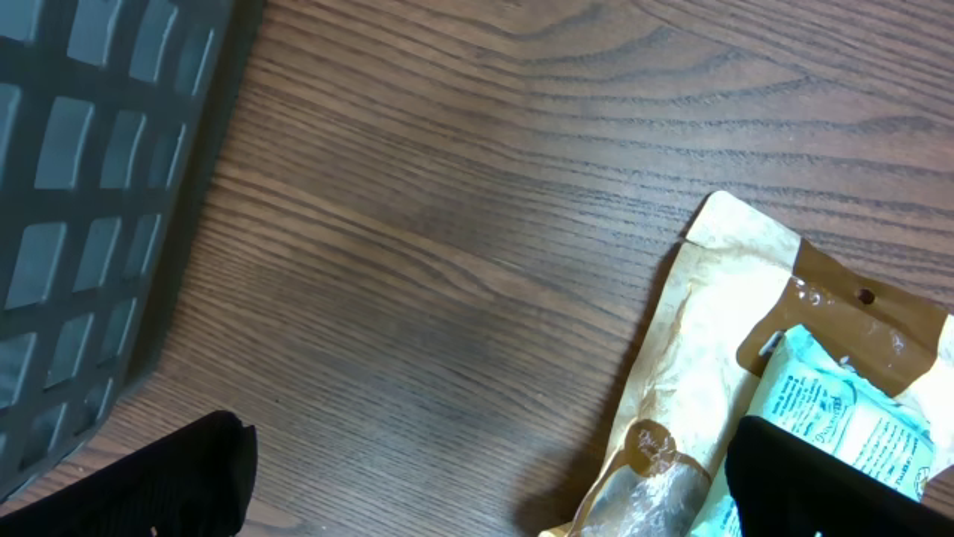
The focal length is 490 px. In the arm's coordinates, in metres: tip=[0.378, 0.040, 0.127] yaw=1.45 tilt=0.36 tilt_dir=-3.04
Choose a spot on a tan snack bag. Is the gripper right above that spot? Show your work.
Tan snack bag: at (753, 284)
Spot straight below the gripper: (501, 311)
Error right in the picture ≈ 0.107 m
Error up in the picture ≈ 0.018 m
Picture right, in the arm's axes = (cos(yaw), sin(yaw)) = (cos(1.45), sin(1.45)) = (0.121, 0.993)
Picture up, in the arm's axes = (-sin(yaw), cos(yaw)) = (-0.993, 0.121)
Move = error right * picture right + error up * picture up = 0.107 * (0.121, 0.993) + 0.018 * (-0.993, 0.121) = (-0.005, 0.108) m
Goal = tip + move = (0.378, 0.040) + (-0.005, 0.108) = (0.373, 0.148) m
Length of the move = sqrt((-0.005)^2 + 0.108^2) = 0.108 m
Lined up (within 0.02 m)? 0.108 >= 0.02, so no
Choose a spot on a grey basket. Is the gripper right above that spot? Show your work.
Grey basket: at (111, 69)
Spot straight below the gripper: (501, 311)
Error right in the picture ≈ -0.114 m
Error up in the picture ≈ 0.087 m
Picture right, in the arm's axes = (cos(yaw), sin(yaw)) = (cos(1.45), sin(1.45)) = (0.121, 0.993)
Picture up, in the arm's axes = (-sin(yaw), cos(yaw)) = (-0.993, 0.121)
Move = error right * picture right + error up * picture up = -0.114 * (0.121, 0.993) + 0.087 * (-0.993, 0.121) = (-0.100, -0.103) m
Goal = tip + move = (0.378, 0.040) + (-0.100, -0.103) = (0.278, -0.063) m
Length of the move = sqrt((-0.100)^2 + (-0.103)^2) = 0.144 m
Lined up (within 0.02 m)? 0.144 >= 0.02, so no
